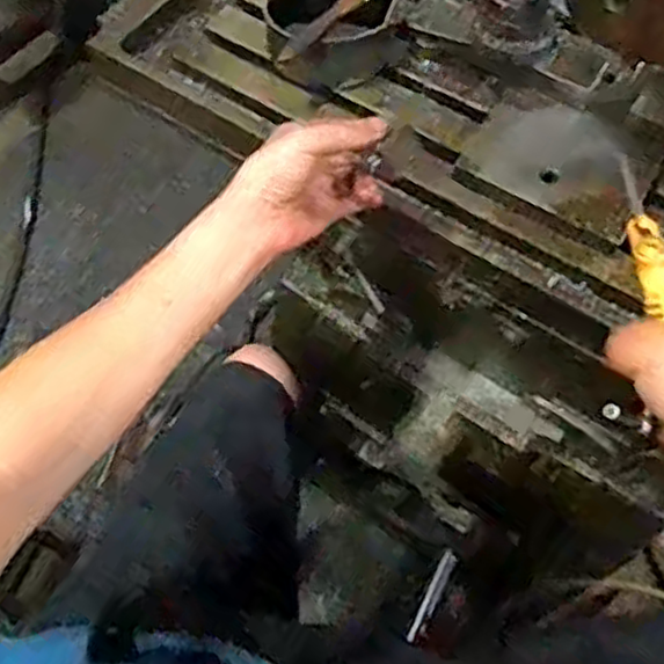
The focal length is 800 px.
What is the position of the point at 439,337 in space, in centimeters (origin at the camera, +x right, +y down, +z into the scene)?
(9.3, -0.2, 73.5)

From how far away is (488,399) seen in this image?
0.743m

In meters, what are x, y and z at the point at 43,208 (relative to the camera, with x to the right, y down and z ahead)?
(-0.608, -0.265, 1.608)

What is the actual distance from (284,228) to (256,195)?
0.029m

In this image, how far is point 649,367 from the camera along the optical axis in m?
0.451

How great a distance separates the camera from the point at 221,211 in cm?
47.6

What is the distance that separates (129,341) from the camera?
0.449m

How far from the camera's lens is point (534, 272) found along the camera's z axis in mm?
599

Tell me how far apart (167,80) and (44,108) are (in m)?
1.171

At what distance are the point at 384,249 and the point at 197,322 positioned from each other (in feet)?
1.555

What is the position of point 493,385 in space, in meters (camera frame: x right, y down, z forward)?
(0.139, 0.039, 0.742)

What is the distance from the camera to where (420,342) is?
0.742 m

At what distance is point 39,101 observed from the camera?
1.712 m

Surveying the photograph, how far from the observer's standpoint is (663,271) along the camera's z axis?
0.487 m

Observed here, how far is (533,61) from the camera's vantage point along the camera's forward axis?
61.1cm

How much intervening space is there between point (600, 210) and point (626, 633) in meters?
0.333
